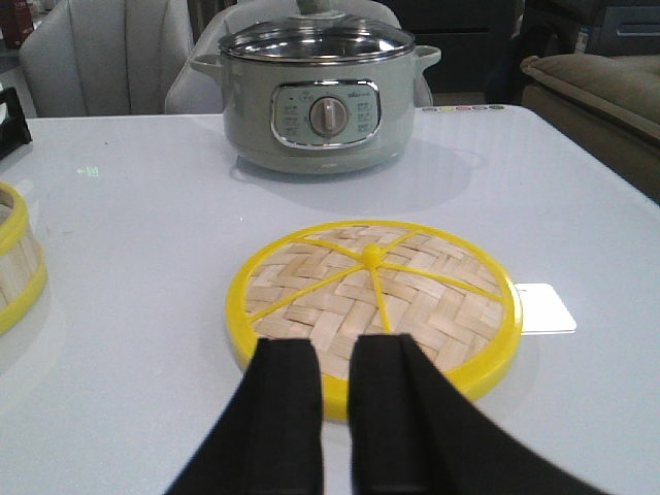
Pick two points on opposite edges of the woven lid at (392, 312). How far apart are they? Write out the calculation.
True size ≈ 20.9 cm
Edge pixels: (232, 336), (515, 294)
Apparent size = √((515 − 232)² + (336 − 294)²) = 286 px
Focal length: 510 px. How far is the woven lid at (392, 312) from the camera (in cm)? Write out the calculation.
Distance = focal length × true size ÷ apparent size = 510 × 20.9 ÷ 286 = 37.3 cm
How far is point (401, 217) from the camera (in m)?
0.531
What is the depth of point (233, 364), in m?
0.348
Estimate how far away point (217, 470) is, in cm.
7.2
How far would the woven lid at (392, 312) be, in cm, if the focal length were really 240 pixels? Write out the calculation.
Distance = focal length × true size ÷ apparent size = 240 × 20.9 ÷ 286 = 17.5 cm
